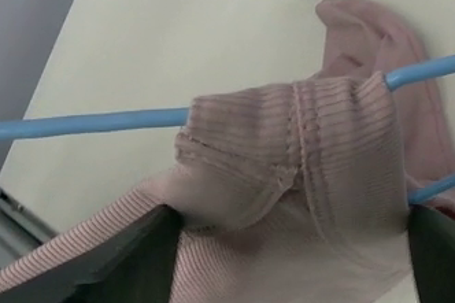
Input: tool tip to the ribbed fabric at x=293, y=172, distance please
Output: 18 mm
